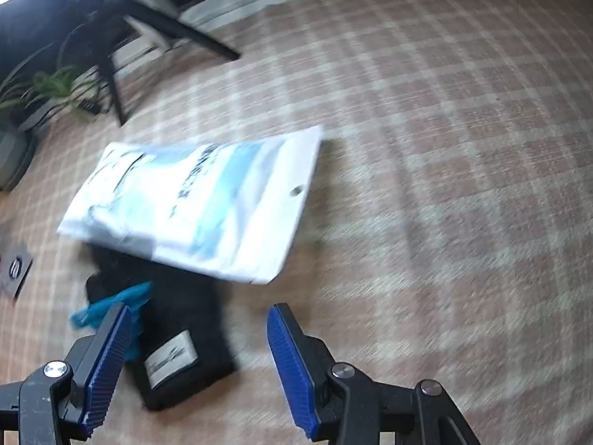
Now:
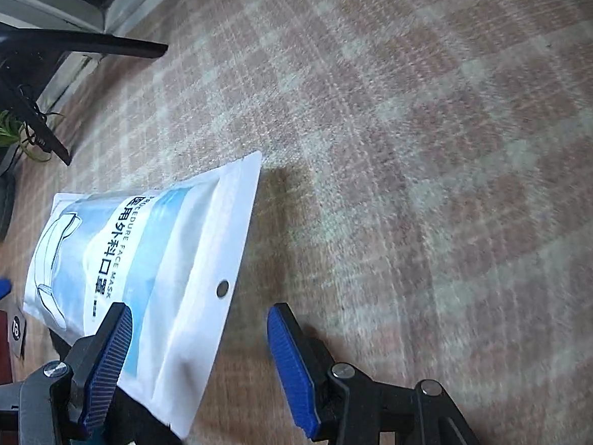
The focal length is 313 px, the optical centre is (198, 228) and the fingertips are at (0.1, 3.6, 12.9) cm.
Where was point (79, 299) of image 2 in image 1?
[147, 214]
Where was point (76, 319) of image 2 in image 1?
[141, 229]
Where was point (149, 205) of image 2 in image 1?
[230, 148]
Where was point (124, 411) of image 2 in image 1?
[170, 309]
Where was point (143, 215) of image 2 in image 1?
[225, 154]
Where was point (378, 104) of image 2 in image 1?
[390, 114]
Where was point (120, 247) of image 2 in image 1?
[202, 175]
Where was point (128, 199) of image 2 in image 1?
[205, 145]
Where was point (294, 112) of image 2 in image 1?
[339, 111]
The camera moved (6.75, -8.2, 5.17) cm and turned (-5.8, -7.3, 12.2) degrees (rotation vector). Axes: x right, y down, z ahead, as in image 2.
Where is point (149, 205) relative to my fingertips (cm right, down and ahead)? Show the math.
Match in image 1: (230, 148)
Lens distortion: small
Without the rotation = (230, 148) rotated by (5.8, 7.3, -12.2) degrees = (250, 102)
Shift in y = 102 − 205 = -103 px
Pixels from centre = 102 − 228 = -126 px
Depth = (focal length × move down − pixels from centre × move ahead) ÷ shift = (313 × (-8.2) − (-126) × 5.17) ÷ (-103) = (-2566.6 − (-651.42)) ÷ (-103) = -1915.18 ÷ (-103) = 18.6 cm
Right of the camera = (x − centre x) × depth ÷ focal length = (149 − 198) × 18.6 ÷ 313 = -2.9 cm
Down from the camera = (y − centre y) × depth ÷ focal length = (205 − 228) × 18.6 ÷ 313 = -1.4 cm
From the fingertips = (right, down, depth) − fingertips = (-2.9, -1.4, 18.6) − (0.1, 3.6, 12.9) = (-3.0, -5.0, 5.7) cm
Between the fingers? no
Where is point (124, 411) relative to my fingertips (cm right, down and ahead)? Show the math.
Match in image 1: (170, 309)
Lens distortion: too large to triangulate
Depth by eye ≈ 16.5 cm
Right of the camera ≈ -4.6 cm
Down from the camera ≈ 11.2 cm
From the fingertips = (right, down, depth) − fingertips = (-4.6, 11.2, 16.5) − (0.1, 3.6, 12.9) = (-4.7, 7.6, 3.6) cm
Between the fingers? no
